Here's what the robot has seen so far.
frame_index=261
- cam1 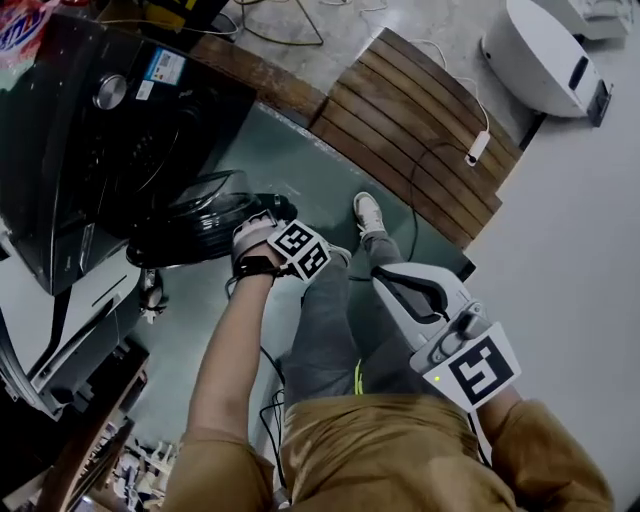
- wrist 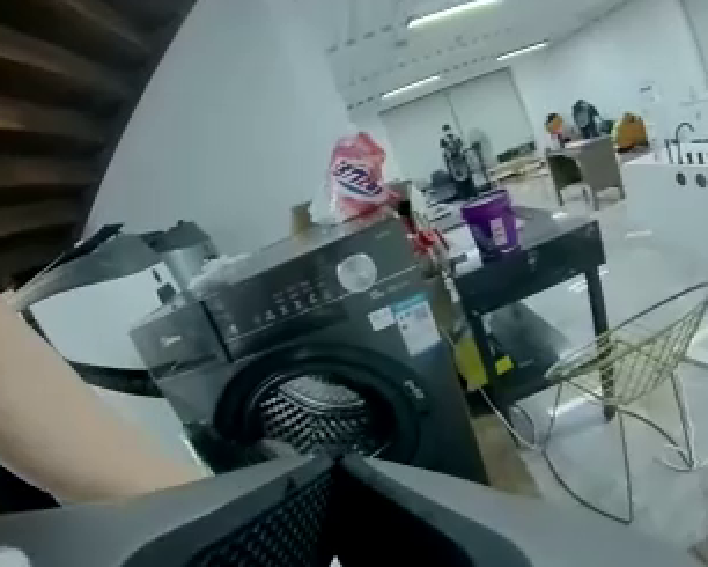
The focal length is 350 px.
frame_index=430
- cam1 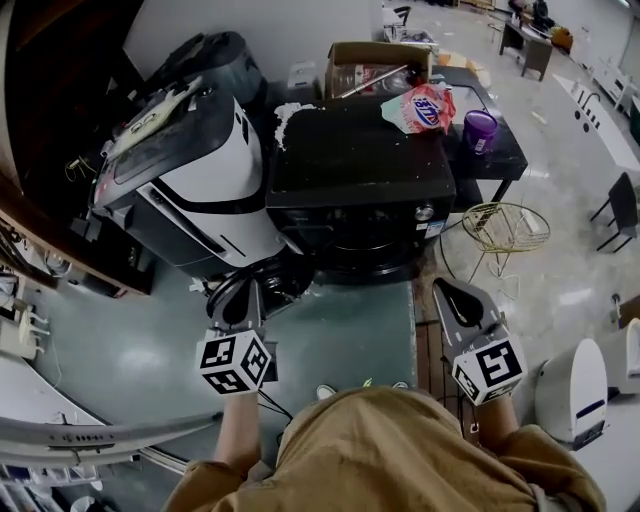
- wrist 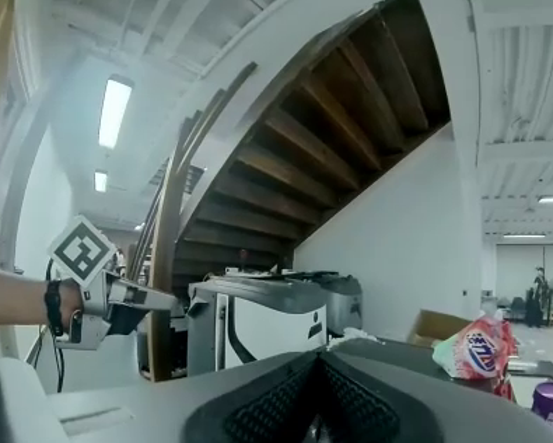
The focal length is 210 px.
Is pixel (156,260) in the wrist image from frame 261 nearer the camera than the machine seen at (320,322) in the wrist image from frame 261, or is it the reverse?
the machine seen at (320,322) in the wrist image from frame 261
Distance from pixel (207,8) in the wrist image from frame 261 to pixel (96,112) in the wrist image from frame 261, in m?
0.85 m
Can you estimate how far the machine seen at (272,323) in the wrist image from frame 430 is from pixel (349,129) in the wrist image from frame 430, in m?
1.29 m
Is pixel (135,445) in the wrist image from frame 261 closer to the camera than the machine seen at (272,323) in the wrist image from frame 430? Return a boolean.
true
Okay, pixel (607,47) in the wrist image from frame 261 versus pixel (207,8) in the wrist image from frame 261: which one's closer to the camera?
pixel (207,8) in the wrist image from frame 261
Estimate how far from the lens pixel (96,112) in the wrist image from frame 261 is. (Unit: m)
1.56 m
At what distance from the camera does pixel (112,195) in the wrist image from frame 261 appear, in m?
1.84 m
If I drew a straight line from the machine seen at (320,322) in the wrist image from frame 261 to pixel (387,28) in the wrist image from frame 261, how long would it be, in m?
4.39 m
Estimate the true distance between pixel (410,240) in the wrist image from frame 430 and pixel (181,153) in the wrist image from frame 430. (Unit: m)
2.02 m
